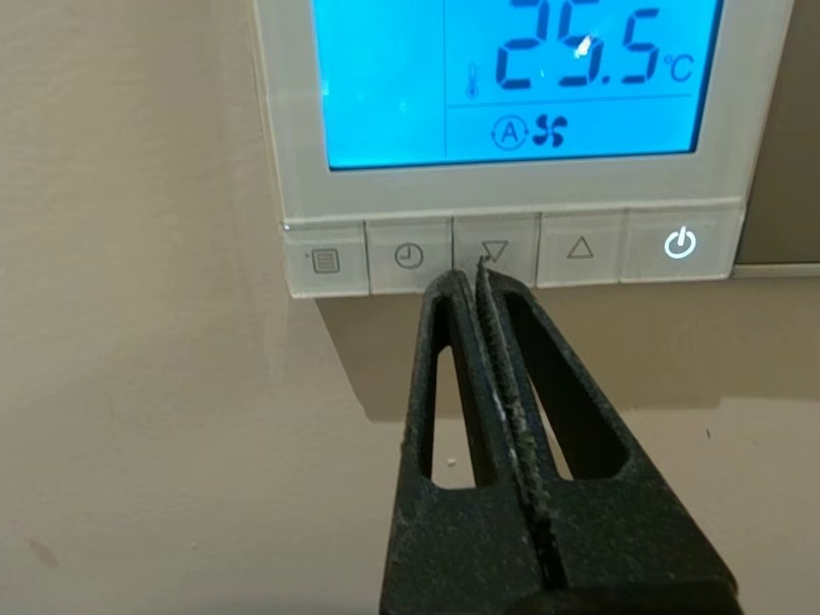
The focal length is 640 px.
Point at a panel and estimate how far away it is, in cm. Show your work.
Pixel: (512, 192)
Opposite edges: (271, 133), (762, 133)
Span in the image = 762 - 271 = 491 px
Physical span: about 8.0 cm
Depth = focal length * physical span / span in the image = 640 * 8.0 / 491 = 10.4 cm
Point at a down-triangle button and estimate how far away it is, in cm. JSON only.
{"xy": [496, 252], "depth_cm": 11.4}
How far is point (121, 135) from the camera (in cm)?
12.0
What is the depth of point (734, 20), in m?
0.096
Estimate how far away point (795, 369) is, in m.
0.148
